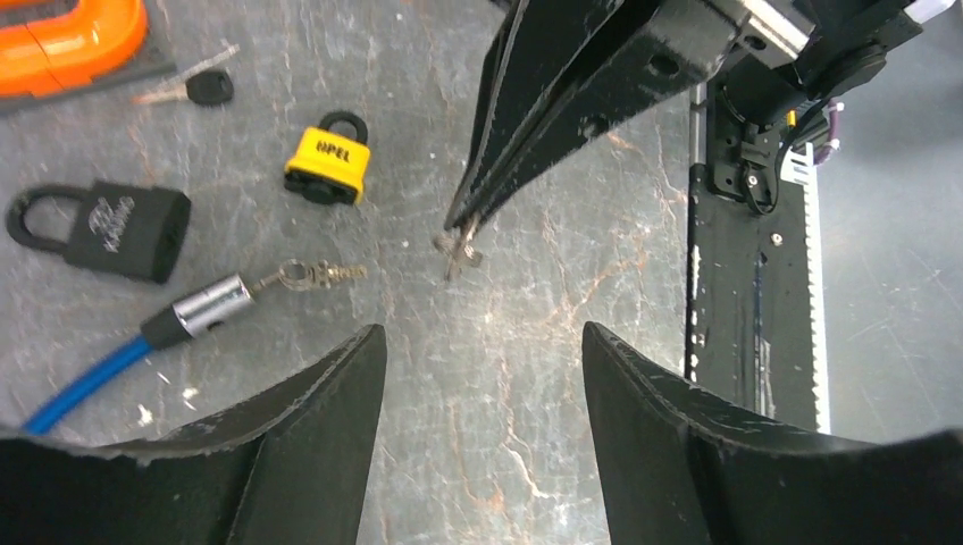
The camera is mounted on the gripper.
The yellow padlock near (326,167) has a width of 4.5 centimetres.
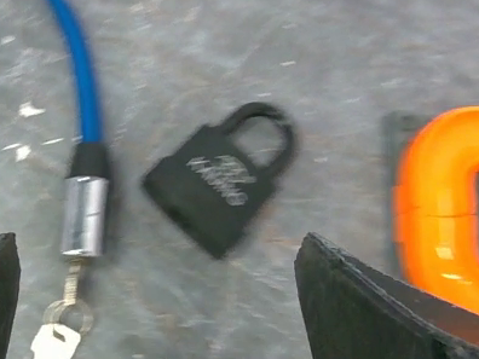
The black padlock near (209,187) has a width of 5.0 centimetres.
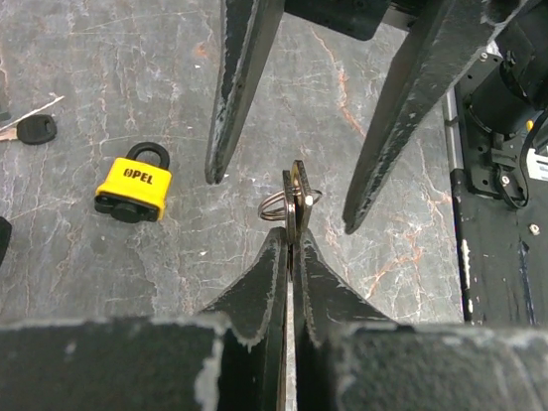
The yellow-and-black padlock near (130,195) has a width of 4.3 centimetres.
